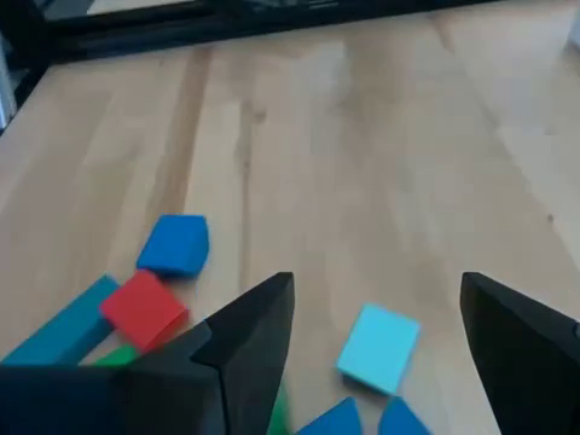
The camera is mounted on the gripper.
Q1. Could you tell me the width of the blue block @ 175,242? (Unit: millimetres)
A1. 36 millimetres

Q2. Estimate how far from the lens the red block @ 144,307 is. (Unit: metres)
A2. 0.204 metres, roughly.

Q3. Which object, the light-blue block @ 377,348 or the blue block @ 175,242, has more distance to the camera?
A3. The blue block, I'd say.

